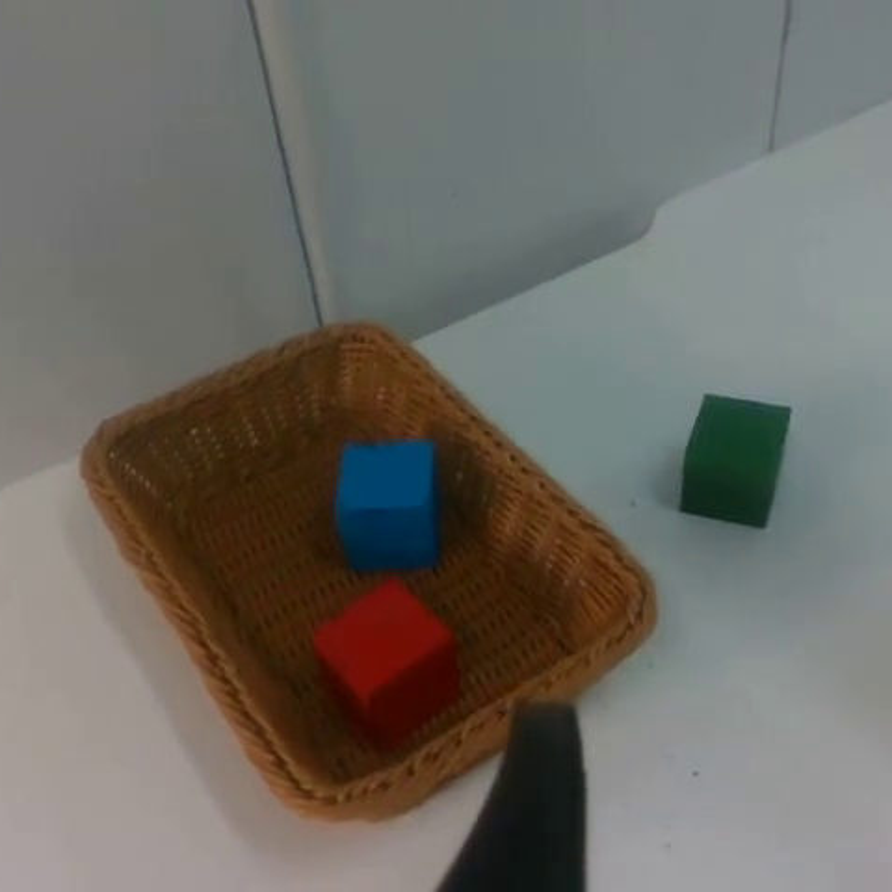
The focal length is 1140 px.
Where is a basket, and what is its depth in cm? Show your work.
Pixel: (162, 556)
Edges: (192, 657), (517, 448)
Size in pixels = sqrt((517 - 192)**2 + (657 - 448)**2) = 386 px
Actual size ~ 19.7 cm
Distance = focal length * actual size / size in pixels = 1140 * 19.7 / 386 = 58.2 cm
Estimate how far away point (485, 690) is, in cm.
56.1
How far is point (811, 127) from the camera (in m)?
0.927
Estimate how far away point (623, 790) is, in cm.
53.1
